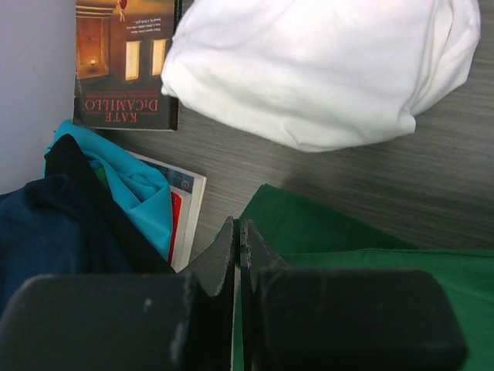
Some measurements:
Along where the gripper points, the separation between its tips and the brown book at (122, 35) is 0.258 m.
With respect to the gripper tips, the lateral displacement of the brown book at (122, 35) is 0.132 m left.
